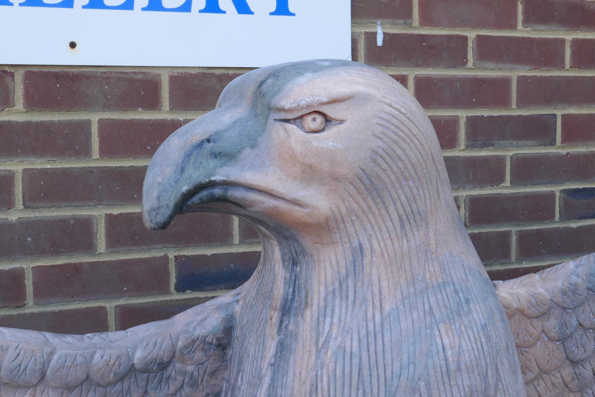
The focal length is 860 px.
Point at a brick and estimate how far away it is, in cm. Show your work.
Pixel: (100, 280)
Edges: (33, 285), (169, 274)
Apparent size = √((169 − 33)² + (285 − 274)²) = 136 px
Real size ≈ 21.3 cm
Depth = focal length × real size ÷ apparent size = 860 × 21.3 ÷ 136 = 134.7 cm
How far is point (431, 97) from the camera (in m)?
1.501
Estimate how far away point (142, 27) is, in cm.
130.4
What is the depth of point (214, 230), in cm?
140.7
